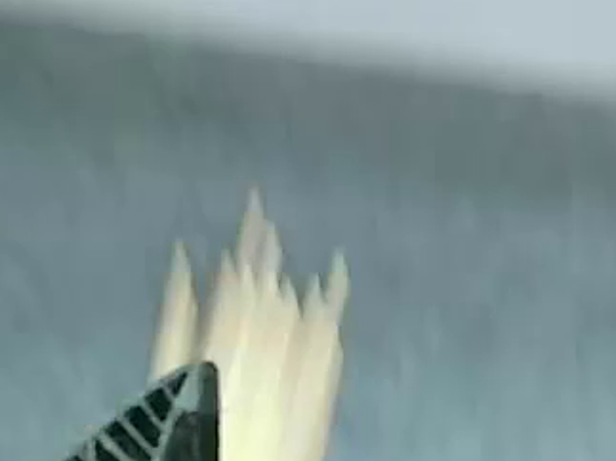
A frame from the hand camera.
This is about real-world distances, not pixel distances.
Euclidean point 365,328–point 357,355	1.3 centimeters.
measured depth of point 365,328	36.6 centimeters.
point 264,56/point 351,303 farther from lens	Point 264,56.
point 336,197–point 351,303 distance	5.6 centimeters.
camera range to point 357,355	35.9 centimeters.
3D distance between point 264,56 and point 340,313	15.0 centimeters.
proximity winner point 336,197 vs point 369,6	Point 336,197.
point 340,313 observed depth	36.8 centimeters.
